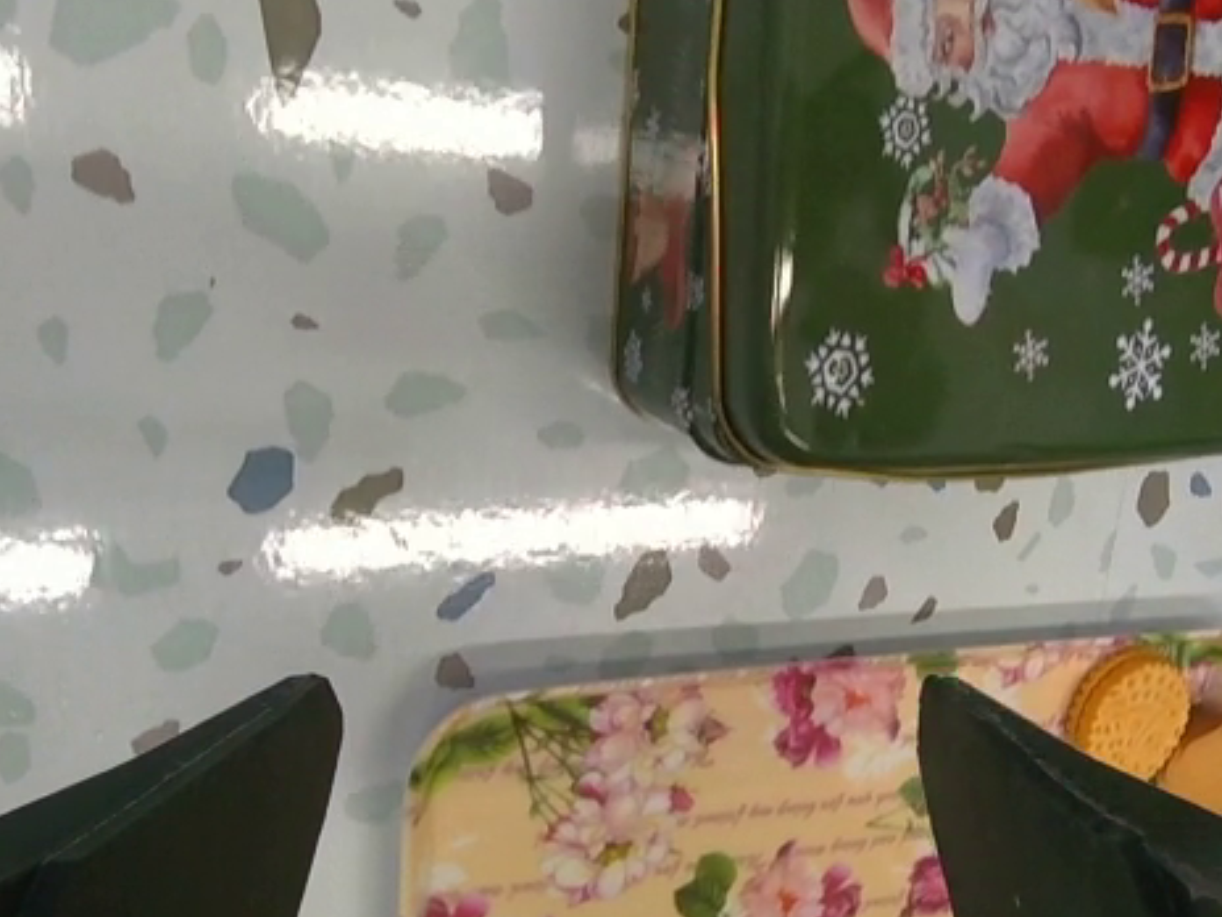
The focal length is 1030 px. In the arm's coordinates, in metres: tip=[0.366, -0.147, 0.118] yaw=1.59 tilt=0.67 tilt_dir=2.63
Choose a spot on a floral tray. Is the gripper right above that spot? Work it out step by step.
Floral tray: at (667, 868)
Spot straight below the gripper: (471, 517)
Gap right in the image ≈ 0.050 m
Gap up in the image ≈ -0.107 m
Image right, in the arm's axes = (cos(yaw), sin(yaw)) = (cos(1.59), sin(1.59)) = (-0.019, 1.000)
Image up, in the arm's axes = (-sin(yaw), cos(yaw)) = (-1.000, -0.019)
Move = gap right * image right + gap up * image up = 0.050 * (-0.019, 1.000) + (-0.107) * (-1.000, -0.019) = (0.106, 0.052) m
Target = tip + move = (0.366, -0.147) + (0.106, 0.052) = (0.472, -0.095) m
Distance to move = sqrt(0.106^2 + 0.052^2) = 0.118 m
Lined up (within 0.02 m)? 0.118 >= 0.02, so no
